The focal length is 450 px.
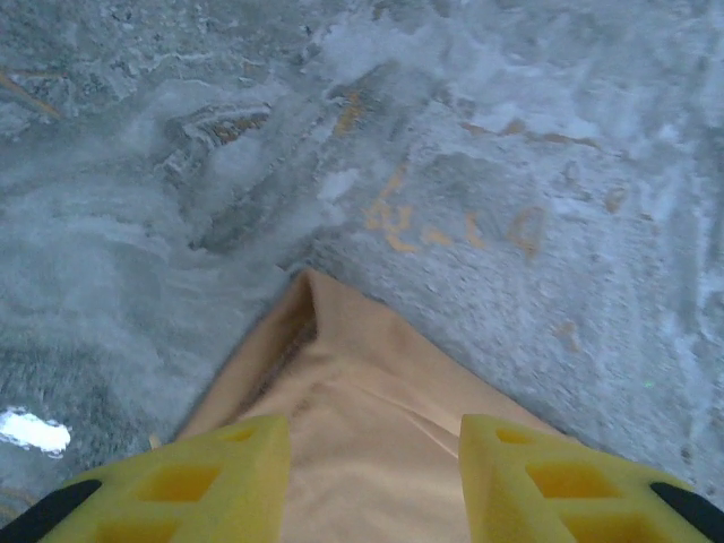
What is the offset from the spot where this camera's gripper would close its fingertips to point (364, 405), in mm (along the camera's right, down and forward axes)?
(-2, 5, 39)

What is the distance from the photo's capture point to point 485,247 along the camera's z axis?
0.133m

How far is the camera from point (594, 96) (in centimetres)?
13.1

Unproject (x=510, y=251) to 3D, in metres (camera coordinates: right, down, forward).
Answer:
(0.044, -0.006, 0.136)

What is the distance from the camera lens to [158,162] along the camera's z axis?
0.101m

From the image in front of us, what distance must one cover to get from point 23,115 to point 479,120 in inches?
4.22

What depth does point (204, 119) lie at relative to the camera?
0.102 metres

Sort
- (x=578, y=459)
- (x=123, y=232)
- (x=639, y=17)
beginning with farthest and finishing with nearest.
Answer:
(x=639, y=17) → (x=123, y=232) → (x=578, y=459)

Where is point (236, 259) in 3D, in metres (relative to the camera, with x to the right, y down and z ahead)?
(-0.033, -0.003, 0.112)

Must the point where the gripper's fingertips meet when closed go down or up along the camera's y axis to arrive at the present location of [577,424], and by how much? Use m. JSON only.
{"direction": "down", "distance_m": 0.022}

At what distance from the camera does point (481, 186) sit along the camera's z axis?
5.00 inches

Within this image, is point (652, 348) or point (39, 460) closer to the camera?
point (39, 460)

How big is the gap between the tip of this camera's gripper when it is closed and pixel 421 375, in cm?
4.4

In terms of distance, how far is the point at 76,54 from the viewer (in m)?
0.091

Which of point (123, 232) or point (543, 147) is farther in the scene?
point (543, 147)

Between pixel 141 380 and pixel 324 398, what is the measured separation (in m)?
0.048

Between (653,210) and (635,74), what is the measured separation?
45mm

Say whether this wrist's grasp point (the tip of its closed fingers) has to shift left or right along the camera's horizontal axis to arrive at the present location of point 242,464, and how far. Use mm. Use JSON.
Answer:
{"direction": "left", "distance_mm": 21}

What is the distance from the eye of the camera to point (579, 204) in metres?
0.139

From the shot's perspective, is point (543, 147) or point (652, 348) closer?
point (543, 147)

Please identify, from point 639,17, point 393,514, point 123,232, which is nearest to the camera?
point 123,232

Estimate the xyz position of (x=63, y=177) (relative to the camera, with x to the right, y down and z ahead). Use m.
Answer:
(-0.066, -0.021, 0.096)

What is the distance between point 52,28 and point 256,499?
9.9 centimetres

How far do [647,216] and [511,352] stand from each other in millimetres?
65

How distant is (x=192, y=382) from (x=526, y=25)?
5.15 inches

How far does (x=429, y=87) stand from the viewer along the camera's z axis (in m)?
0.115

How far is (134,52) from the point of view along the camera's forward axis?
0.094m
